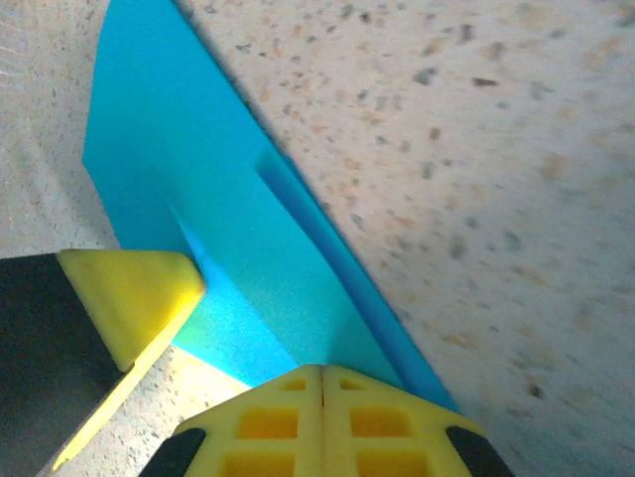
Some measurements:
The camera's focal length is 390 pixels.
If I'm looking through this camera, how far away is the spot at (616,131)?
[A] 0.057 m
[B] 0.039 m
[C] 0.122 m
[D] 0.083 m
[A]
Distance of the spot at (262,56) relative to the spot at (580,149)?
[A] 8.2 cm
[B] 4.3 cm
[A]
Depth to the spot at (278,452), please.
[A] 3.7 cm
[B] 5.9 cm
[B]
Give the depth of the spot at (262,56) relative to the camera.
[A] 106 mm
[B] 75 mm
[A]
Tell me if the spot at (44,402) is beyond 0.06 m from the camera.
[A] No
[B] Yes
[B]
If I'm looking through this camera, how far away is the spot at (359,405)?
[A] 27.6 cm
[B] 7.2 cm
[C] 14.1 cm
[B]
